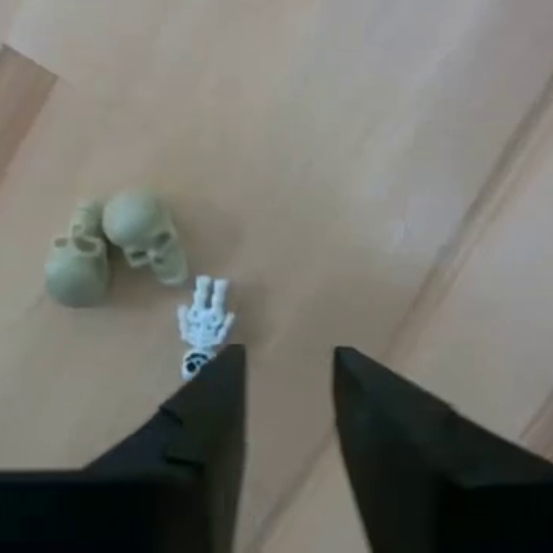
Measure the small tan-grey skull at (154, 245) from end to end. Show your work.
Actual span ≈ 3.6 cm
Opposite edges: (115, 197), (184, 282)
Span in pixels = √((184 − 115)² + (282 − 197)²) = 109 px
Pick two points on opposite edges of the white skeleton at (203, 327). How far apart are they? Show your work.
Actual span ≈ 1.7 cm
Opposite edges: (180, 329), (230, 325)
Span in pixels = √((230 − 180)² + (329 − 325)²) = 50 px
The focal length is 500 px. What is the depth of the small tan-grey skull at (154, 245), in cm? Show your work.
Distance from the camera = focal length × actual span / span in pixels = 500 × 3.6 / 109 = 16.5 cm
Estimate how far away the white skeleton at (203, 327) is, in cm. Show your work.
Distance from the camera = focal length × actual span / span in pixels = 500 × 1.7 / 50 = 17.0 cm
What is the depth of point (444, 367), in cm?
16.7
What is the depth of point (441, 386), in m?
0.167
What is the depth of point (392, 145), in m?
0.161
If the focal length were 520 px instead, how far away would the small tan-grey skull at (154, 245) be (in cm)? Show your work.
Distance from the camera = focal length × actual span / span in pixels = 520 × 3.6 / 109 = 17.2 cm
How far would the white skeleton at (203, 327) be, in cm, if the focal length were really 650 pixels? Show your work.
Distance from the camera = focal length × actual span / span in pixels = 650 × 1.7 / 50 = 22.1 cm
